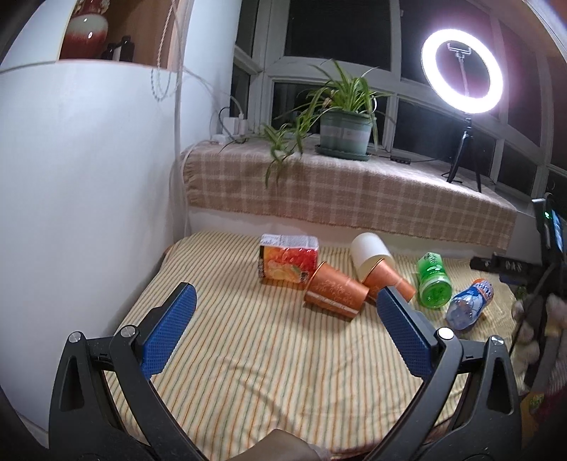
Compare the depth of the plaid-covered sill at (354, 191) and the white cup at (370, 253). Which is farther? the plaid-covered sill
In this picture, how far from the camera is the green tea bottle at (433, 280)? about 30.4 cm
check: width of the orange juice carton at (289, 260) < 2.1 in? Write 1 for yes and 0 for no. 0
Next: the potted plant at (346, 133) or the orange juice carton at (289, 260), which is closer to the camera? the orange juice carton
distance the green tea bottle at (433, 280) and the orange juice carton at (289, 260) about 25.5 cm
